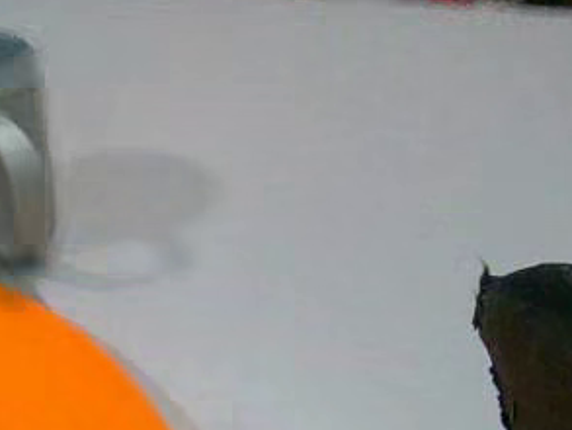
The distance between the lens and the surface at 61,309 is 0.308 m.
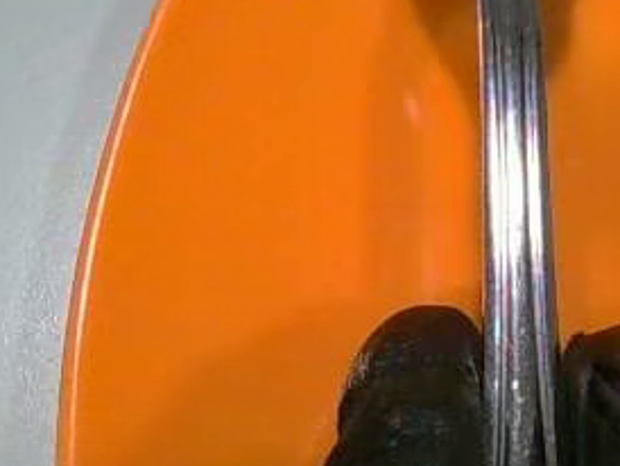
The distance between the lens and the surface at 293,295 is 0.108 m.
